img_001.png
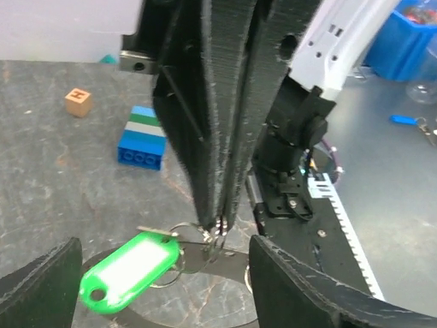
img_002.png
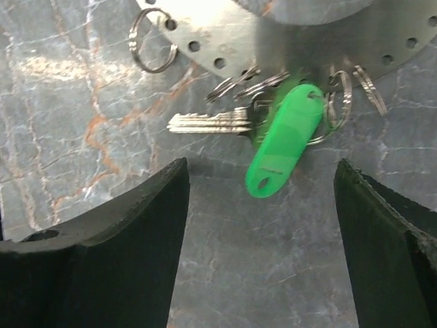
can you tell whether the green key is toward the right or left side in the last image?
Right.

